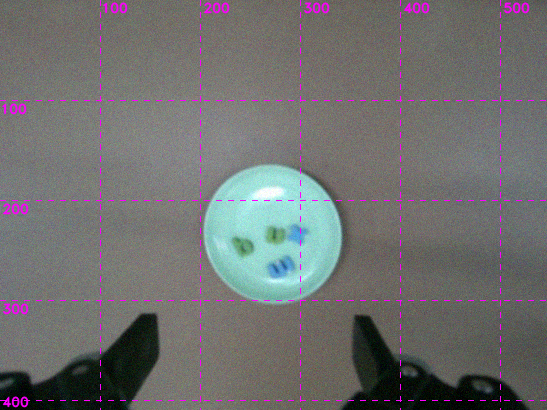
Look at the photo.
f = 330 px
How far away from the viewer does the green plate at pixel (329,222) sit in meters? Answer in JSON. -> {"value_m": 0.464}
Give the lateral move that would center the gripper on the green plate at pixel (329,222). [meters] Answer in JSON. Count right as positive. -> {"right_m": 0.084}
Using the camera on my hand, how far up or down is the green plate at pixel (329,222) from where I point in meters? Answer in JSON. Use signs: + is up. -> {"up_m": 0.016}
